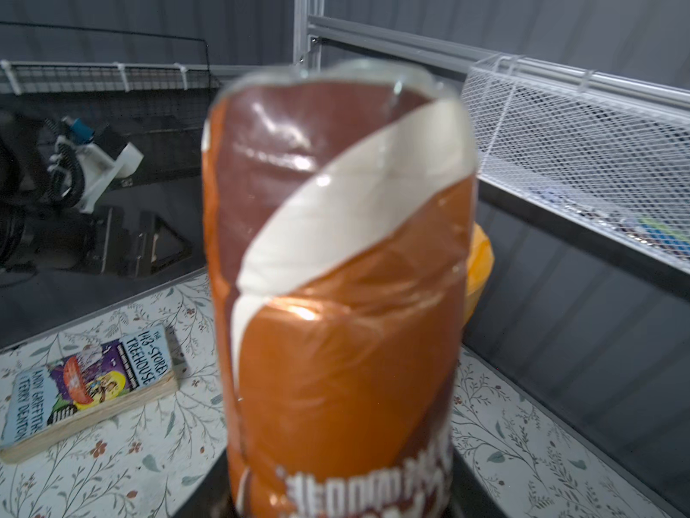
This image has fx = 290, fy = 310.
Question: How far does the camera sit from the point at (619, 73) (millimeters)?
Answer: 331

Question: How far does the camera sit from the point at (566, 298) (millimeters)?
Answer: 464

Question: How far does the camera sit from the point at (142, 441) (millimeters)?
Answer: 415

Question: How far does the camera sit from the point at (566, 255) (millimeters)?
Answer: 443

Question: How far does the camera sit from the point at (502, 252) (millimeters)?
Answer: 511

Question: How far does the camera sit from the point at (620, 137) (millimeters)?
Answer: 287

